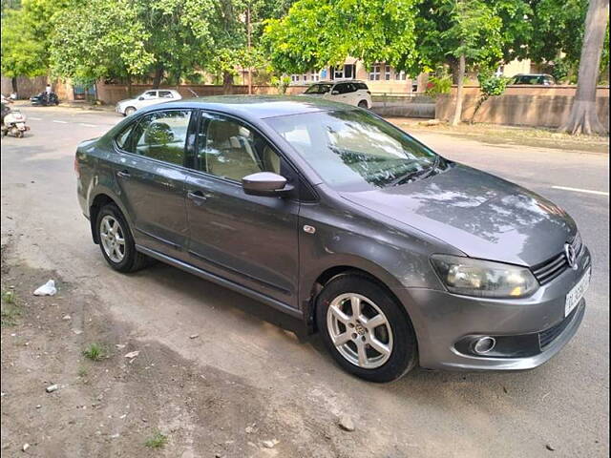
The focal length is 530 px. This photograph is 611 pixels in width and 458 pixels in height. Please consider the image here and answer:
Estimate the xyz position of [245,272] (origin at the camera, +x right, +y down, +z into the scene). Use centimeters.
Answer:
(-42, 31, 376)

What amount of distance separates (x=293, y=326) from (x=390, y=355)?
3.62ft

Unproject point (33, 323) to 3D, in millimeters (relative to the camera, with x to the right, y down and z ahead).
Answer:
(-2090, 731, 4086)

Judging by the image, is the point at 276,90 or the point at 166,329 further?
the point at 276,90

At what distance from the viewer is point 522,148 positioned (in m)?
14.2

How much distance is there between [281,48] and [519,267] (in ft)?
64.5

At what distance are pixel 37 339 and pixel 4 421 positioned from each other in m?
1.03

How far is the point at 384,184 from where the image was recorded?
3486 millimetres

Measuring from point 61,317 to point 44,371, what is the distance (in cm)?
86

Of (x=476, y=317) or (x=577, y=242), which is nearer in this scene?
(x=476, y=317)

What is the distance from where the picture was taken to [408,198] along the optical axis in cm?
325

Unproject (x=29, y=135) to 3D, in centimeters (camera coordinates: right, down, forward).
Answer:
(-919, -313, 1766)

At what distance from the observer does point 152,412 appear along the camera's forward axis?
2965 millimetres

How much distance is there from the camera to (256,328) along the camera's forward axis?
3959 millimetres

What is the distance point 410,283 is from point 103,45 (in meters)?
27.8

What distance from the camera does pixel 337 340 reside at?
3305 mm

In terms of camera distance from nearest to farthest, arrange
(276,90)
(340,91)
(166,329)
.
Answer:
(166,329) → (340,91) → (276,90)

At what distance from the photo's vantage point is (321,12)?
63.4 feet

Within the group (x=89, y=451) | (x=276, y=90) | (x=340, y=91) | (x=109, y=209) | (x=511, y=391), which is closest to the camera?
(x=89, y=451)

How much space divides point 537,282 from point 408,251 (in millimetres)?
688

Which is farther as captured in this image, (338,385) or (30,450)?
(338,385)

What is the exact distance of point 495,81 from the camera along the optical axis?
19734 mm

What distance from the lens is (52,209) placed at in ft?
25.0
